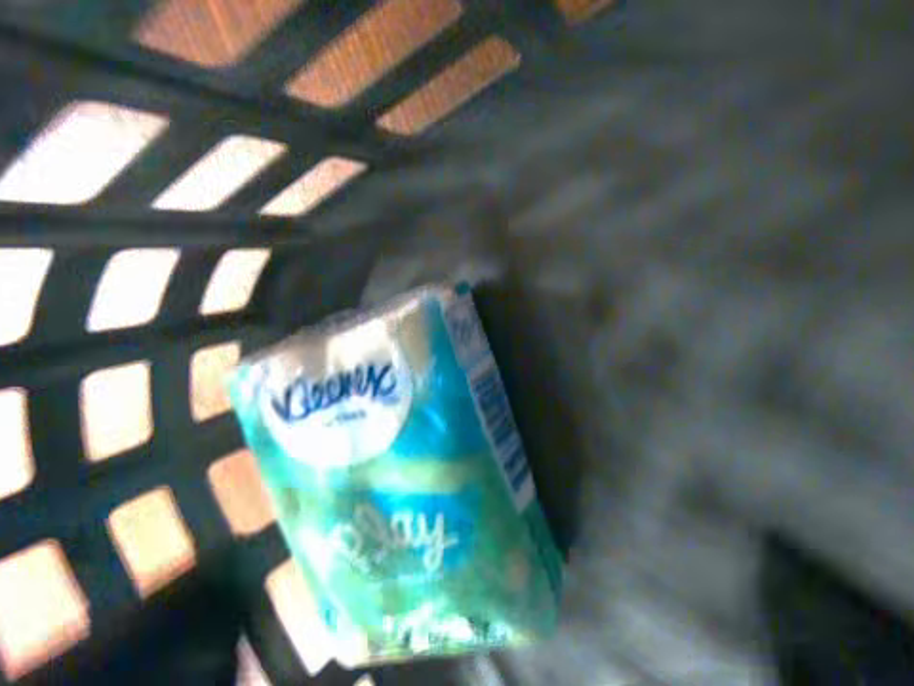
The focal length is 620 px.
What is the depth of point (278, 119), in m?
0.094
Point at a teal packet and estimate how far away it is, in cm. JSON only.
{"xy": [372, 403], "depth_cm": 12.2}
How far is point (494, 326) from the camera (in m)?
0.141
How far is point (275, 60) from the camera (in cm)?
8.2
